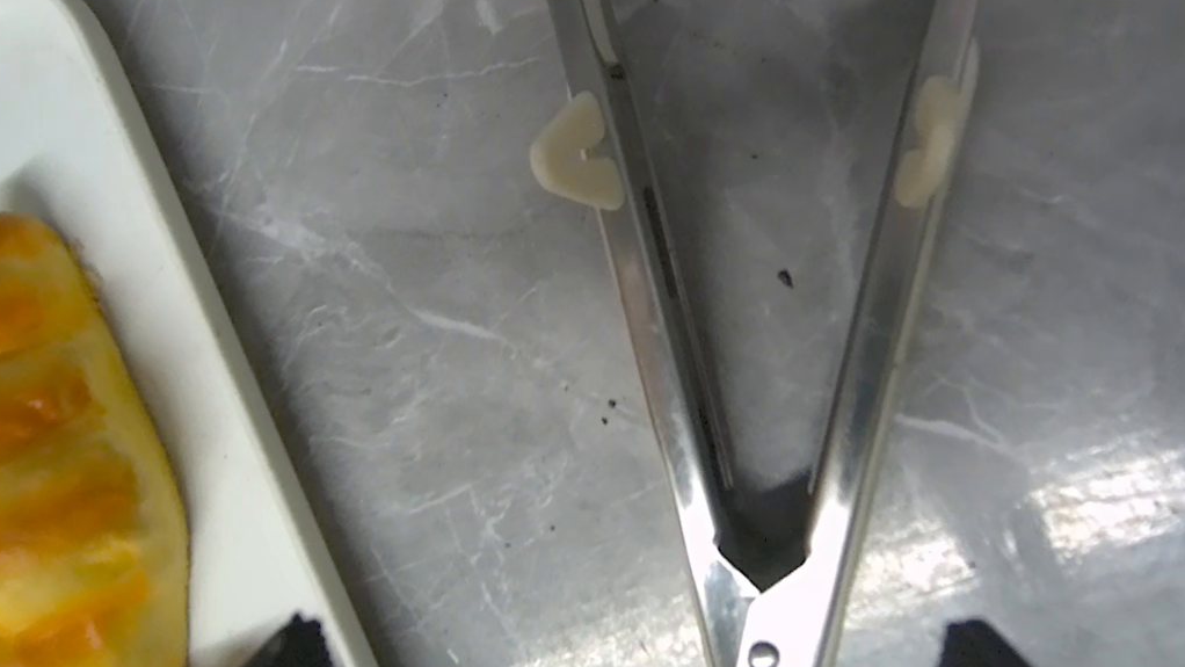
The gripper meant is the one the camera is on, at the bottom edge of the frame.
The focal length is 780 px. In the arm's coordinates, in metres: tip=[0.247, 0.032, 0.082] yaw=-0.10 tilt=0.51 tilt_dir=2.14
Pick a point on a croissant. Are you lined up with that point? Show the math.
Croissant: at (0, 551)
Going straight down, the gripper lands at: (720, 474)
Error right in the image ≈ -0.150 m
Error up in the image ≈ -0.021 m
Image right, in the arm's axes = (cos(yaw), sin(yaw)) = (cos(-0.10), sin(-0.10)) = (0.995, -0.100)
Image up, in the arm's axes = (-sin(yaw), cos(yaw)) = (0.100, 0.995)
Move = error right × image right + error up × image up = -0.150 × (0.995, -0.100) + (-0.021) × (0.100, 0.995) = (-0.151, -0.006) m
New position = tip + move = (0.247, 0.032) + (-0.151, -0.006) = (0.096, 0.026) m
Distance to move = √((-0.151)² + (-0.006)²) = 0.151 m
Lined up (within 0.02 m)? 0.151 ≥ 0.02, so no
